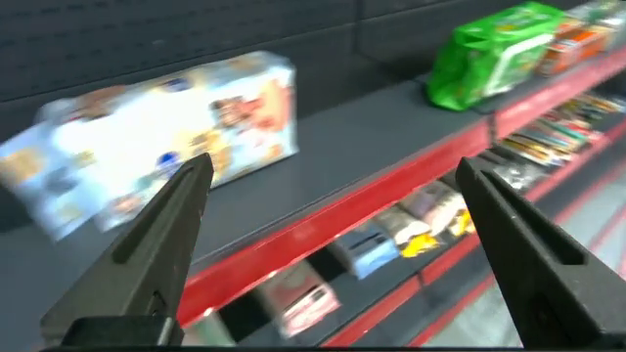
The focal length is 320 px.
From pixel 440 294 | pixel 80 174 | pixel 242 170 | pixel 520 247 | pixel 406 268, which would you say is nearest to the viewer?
pixel 520 247

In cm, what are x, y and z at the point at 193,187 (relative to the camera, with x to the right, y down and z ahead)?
(-4.2, 0.2, 11.3)

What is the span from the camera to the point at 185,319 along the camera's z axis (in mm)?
278

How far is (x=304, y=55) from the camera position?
590 mm

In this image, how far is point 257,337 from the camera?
64.2 centimetres

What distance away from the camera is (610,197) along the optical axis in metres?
1.591

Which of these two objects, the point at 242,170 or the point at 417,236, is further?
the point at 417,236

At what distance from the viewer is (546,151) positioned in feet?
3.378

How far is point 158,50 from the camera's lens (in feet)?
1.503

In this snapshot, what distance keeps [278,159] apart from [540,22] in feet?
1.372

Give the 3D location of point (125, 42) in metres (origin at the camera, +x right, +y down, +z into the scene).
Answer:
(-0.252, -0.189, 0.431)

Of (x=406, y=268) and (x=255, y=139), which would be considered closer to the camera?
(x=255, y=139)

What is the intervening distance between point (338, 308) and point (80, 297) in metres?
0.673

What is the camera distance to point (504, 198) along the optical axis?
4.18 inches

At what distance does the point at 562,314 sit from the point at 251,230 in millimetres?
263

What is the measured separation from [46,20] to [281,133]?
0.312 meters

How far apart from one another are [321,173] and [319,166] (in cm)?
1.3

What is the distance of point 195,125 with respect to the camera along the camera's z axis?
0.300 metres

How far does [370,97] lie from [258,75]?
0.235 meters

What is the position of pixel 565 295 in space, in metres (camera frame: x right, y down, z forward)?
(0.059, 0.026, 0.073)

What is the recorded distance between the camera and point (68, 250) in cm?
30.1

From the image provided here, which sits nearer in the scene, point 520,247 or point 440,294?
point 520,247

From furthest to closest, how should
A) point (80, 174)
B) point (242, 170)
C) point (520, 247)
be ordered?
point (242, 170) → point (80, 174) → point (520, 247)
